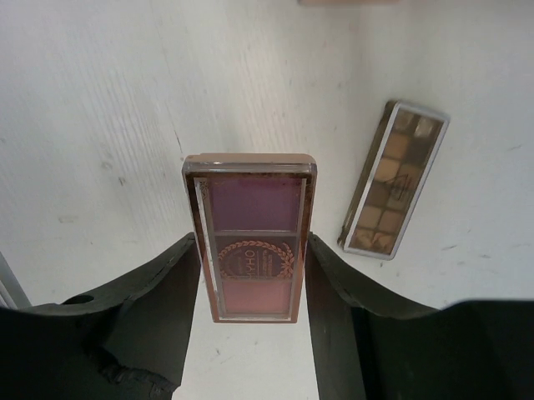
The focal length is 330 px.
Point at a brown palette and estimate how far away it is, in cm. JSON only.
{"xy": [392, 179], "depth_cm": 26.9}
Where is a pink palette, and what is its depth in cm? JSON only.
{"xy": [250, 204], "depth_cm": 12.8}
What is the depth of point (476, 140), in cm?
27.6
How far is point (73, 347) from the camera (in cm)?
5.2
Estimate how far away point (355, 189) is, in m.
0.275
